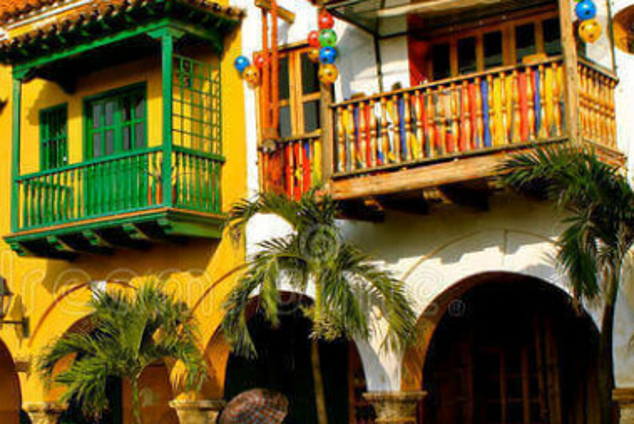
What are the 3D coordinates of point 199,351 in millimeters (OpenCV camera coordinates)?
(-1551, 1840, 15202)

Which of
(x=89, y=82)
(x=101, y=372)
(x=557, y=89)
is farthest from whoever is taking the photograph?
(x=89, y=82)

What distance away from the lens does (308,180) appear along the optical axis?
48.2 feet

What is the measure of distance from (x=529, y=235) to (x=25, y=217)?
743cm

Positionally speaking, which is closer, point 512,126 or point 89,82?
point 512,126

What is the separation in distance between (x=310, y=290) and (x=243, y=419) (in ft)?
6.62

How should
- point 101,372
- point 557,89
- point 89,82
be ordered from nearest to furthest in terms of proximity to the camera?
point 557,89, point 101,372, point 89,82

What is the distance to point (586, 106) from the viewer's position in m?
12.0

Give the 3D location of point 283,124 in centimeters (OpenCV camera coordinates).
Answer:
(-45, -115, 1545)

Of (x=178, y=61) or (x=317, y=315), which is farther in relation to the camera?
(x=178, y=61)

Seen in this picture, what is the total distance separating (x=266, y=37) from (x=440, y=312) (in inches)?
174

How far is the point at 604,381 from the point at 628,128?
303 cm

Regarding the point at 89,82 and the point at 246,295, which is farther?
the point at 89,82

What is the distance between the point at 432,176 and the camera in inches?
490

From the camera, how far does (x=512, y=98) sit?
12.3 metres

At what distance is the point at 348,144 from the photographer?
13.3 meters

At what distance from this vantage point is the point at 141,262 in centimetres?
1635

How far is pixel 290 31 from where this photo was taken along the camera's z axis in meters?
15.6

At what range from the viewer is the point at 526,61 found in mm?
13351

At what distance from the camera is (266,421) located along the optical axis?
1467 centimetres

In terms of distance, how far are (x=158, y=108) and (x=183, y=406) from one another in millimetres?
4264

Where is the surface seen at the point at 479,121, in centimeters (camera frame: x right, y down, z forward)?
(171, -95, 1251)

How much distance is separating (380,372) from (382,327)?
542 millimetres
